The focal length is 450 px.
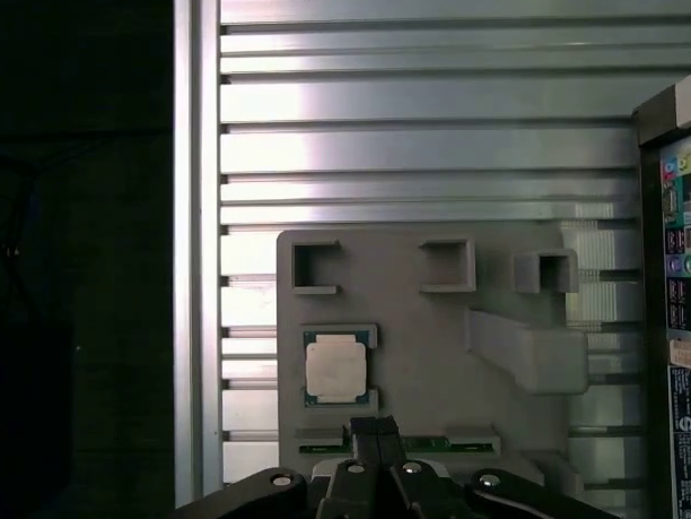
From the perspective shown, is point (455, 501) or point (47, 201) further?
point (47, 201)

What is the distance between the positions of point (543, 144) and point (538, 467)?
0.791 feet

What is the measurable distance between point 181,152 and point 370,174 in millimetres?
150

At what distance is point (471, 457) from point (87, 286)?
1181 millimetres

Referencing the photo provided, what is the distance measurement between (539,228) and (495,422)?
14.9cm

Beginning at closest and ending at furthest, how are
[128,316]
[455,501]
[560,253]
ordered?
[455,501] < [560,253] < [128,316]

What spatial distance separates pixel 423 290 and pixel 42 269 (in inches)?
49.20

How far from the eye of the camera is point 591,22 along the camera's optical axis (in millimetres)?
348

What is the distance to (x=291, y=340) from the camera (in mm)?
339

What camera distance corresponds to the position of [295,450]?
0.33 metres

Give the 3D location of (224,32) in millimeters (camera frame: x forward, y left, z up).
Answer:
(358, 97, 182)

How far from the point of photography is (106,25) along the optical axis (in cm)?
120.7

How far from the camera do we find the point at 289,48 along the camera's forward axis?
1.162ft

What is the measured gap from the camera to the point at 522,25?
35.0 centimetres

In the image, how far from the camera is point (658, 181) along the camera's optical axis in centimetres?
32.5

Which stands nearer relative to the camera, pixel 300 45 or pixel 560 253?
pixel 560 253

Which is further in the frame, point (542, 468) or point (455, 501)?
point (542, 468)

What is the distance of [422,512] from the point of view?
92 mm

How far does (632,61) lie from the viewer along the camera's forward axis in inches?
13.64

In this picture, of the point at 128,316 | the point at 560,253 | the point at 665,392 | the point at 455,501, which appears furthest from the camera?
the point at 128,316

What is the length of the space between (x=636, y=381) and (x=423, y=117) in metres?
0.26

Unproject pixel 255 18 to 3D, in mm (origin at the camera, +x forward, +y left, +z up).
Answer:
(355, 71, 192)

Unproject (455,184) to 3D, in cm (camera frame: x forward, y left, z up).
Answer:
(34.8, -8.5, 5.8)
